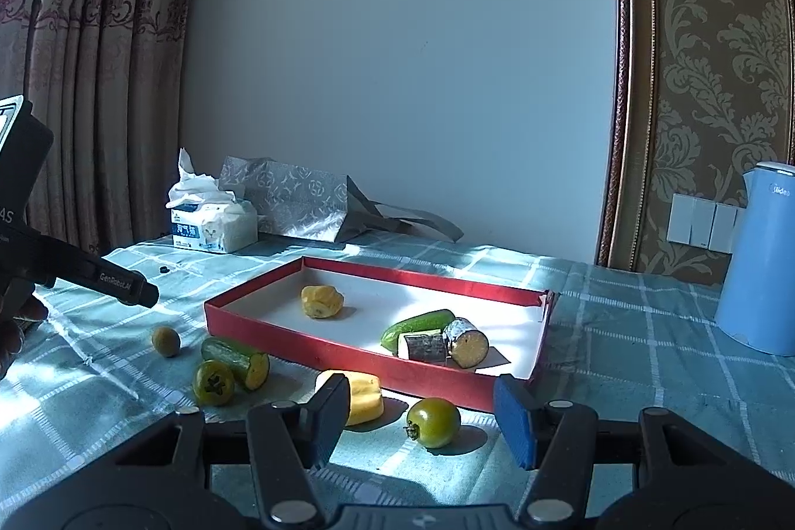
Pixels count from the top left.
- How wide does the green tomato at pixel <434, 422> measure? Give it in centimeters.
= 3.5
- Which is more close to camera, the green tomato at pixel <434, 422> or the blue kettle at pixel <778, 263>?
= green tomato
- How far is the yellow chunk at pixel <362, 396> from me, looking through this camera? Give it in centimeters.
= 30.2
